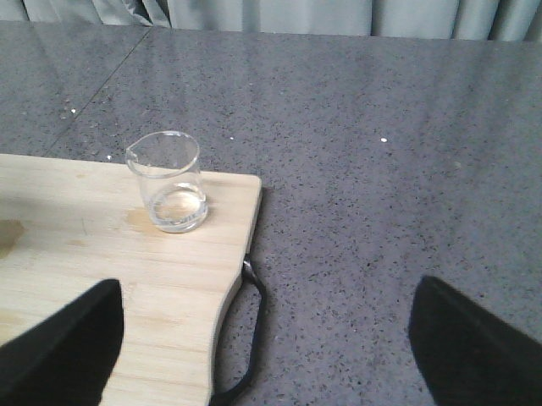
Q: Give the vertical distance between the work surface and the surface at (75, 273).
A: 1.7 cm
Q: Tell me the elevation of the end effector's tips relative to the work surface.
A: 14.4 cm
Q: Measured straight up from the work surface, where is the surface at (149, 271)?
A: 1.8 cm
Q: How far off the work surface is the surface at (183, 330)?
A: 1.8 cm
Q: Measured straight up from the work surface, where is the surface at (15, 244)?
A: 1.7 cm
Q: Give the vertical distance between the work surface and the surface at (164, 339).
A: 1.8 cm
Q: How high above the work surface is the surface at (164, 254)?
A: 1.8 cm
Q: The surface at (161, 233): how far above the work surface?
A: 1.7 cm
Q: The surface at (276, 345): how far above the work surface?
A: 0.0 cm
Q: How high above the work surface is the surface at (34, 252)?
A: 1.7 cm
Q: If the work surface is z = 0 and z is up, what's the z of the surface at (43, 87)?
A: 0.0 cm
